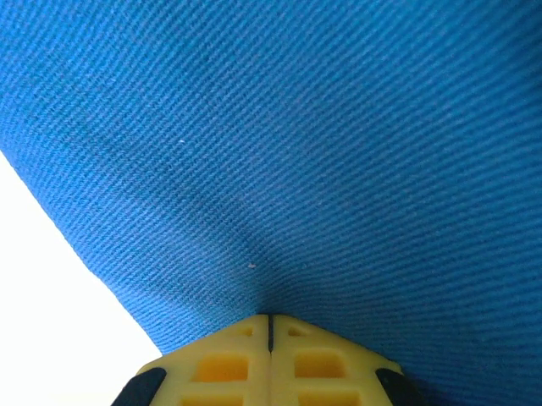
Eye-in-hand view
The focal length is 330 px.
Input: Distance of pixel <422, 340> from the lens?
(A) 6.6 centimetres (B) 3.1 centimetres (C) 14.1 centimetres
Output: (A) 6.6 centimetres
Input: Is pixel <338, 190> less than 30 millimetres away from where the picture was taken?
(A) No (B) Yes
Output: (A) No
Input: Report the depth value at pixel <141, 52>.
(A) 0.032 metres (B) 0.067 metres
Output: (B) 0.067 metres
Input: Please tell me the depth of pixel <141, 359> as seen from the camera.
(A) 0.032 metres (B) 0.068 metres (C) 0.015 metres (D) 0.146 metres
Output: (D) 0.146 metres
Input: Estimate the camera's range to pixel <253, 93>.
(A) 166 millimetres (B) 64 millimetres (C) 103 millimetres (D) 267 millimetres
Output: (B) 64 millimetres
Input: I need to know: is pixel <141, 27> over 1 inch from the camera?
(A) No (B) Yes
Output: (B) Yes
